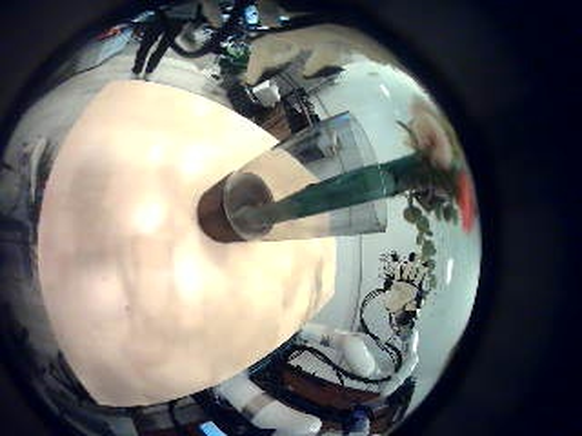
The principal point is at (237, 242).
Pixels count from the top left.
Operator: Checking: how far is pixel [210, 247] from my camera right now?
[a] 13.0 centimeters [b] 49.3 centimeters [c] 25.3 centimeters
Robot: [c]
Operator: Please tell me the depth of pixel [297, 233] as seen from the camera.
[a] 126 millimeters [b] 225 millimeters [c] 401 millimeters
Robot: [a]
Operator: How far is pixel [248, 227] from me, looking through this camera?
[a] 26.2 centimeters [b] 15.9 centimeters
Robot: [b]
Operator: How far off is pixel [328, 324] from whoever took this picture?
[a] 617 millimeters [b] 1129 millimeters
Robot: [b]
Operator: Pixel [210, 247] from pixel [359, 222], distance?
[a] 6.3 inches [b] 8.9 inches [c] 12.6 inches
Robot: [b]
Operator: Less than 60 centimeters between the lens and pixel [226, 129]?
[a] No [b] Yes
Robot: [b]
